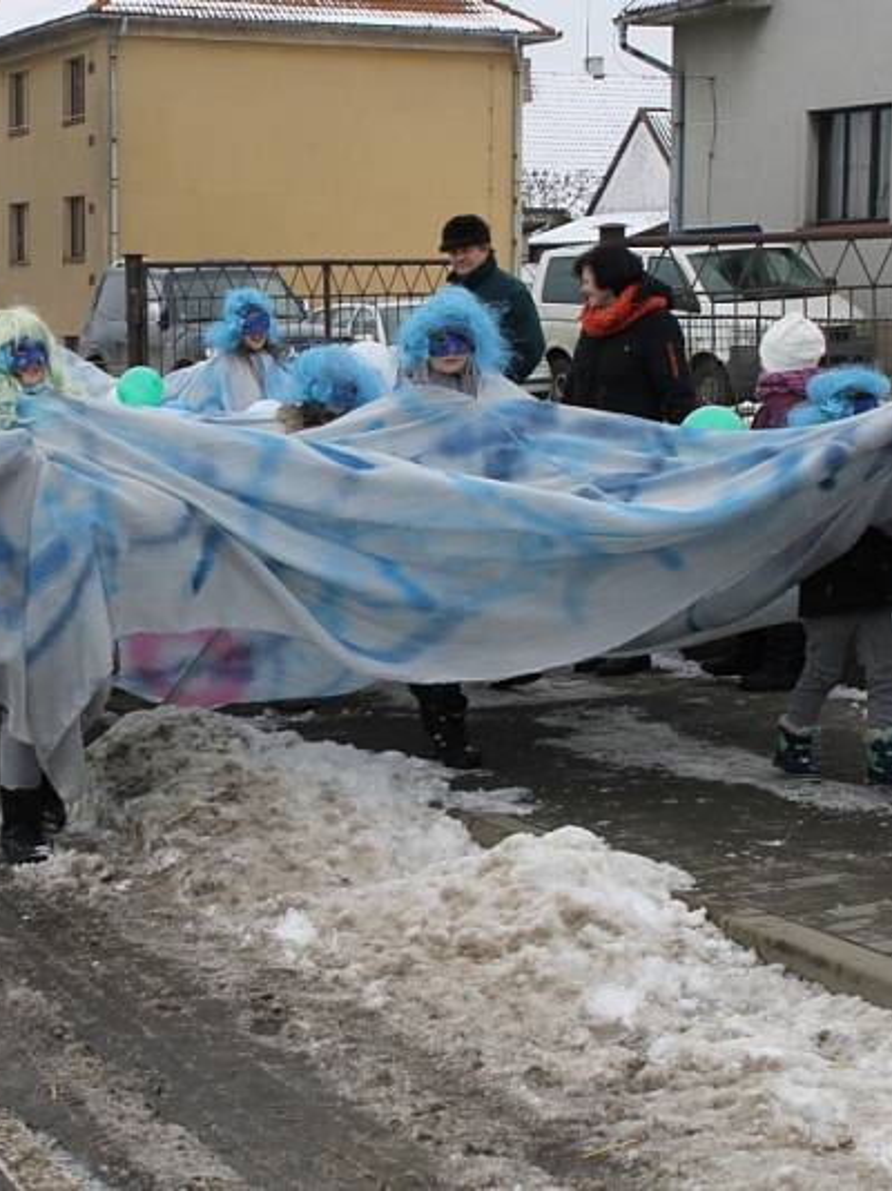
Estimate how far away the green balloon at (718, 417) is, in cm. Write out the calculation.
Endpoints: (681, 421), (748, 422)
Physical size ~ 25.6 cm
Size in pixels = sqrt((748 - 681)**2 + (422 - 421)**2) = 67 px
Focal length ~ 2140 px
Depth = focal length * physical size / size in pixels = 2140 * 25.6 / 67 = 817.7 cm
